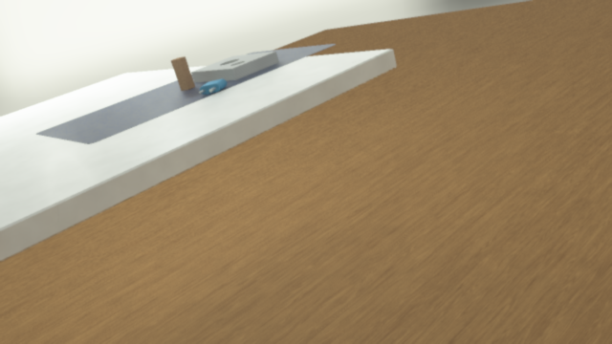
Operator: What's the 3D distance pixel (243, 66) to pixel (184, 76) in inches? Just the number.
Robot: 4
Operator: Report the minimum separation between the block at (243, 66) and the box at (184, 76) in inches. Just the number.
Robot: 1
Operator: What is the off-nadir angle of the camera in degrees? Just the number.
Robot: 71
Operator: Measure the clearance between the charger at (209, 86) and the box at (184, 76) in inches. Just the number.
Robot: 3
